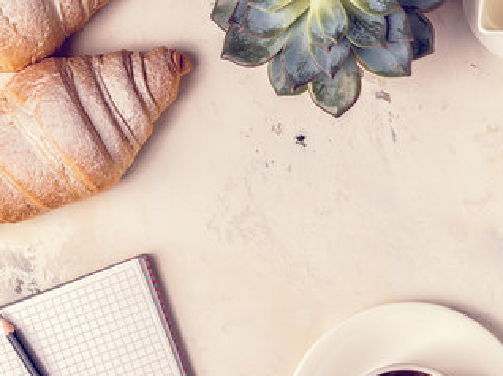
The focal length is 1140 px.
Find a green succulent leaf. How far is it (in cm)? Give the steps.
Position in the image: (299, 56)
Edges: (298, 19), (299, 86)
Size in pixels = √((299 − 298)² + (86 − 19)²) = 67 px
True size ≈ 3.7 cm
Depth = focal length × true size ÷ size in pixels = 1140 × 3.7 ÷ 67 = 63.0 cm
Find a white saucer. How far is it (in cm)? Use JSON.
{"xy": [435, 353], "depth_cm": 67.7}
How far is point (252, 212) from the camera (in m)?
0.701
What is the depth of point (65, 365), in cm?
70.1
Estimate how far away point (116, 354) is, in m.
0.699
